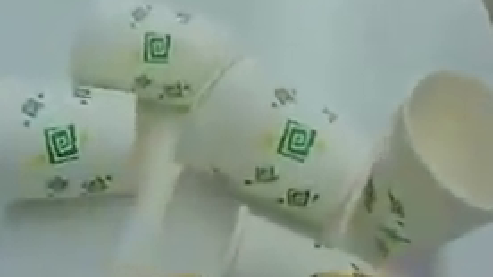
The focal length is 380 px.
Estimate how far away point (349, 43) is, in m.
0.319
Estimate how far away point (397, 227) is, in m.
0.160
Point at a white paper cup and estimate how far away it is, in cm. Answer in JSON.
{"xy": [284, 151], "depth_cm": 17.1}
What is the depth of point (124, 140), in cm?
17.0
